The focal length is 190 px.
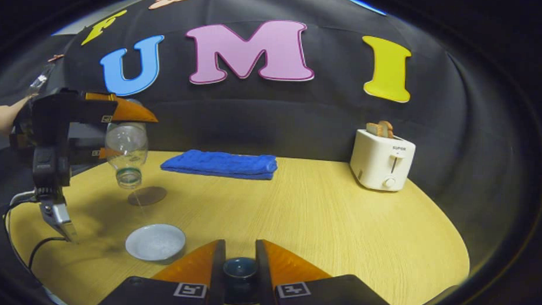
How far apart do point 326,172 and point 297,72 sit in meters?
0.352

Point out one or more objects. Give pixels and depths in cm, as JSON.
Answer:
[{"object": "bench", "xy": [321, 216], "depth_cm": 36.4}, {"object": "teacup lid", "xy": [239, 268], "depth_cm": 9.8}]

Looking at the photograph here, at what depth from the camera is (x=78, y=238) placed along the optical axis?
0.198 m

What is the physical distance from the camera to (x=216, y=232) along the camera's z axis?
0.297m

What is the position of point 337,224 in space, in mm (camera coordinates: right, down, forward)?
(135, 150, 336)

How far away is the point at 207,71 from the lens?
0.546 metres

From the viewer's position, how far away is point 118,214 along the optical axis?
30.5cm

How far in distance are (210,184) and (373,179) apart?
0.443m

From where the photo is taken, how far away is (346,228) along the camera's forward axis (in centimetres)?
32.5

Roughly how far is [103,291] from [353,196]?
0.563m

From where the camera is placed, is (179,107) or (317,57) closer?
(317,57)

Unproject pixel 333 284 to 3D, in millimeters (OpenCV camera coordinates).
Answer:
(33, 65, 65)

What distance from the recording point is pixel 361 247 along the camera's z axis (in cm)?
27.0

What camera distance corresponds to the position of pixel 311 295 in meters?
0.058

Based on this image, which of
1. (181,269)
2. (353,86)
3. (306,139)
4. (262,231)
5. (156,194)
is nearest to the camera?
(181,269)

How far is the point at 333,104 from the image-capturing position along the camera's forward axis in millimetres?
570

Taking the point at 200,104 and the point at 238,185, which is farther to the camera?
the point at 200,104

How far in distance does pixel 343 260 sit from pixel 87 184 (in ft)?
2.527
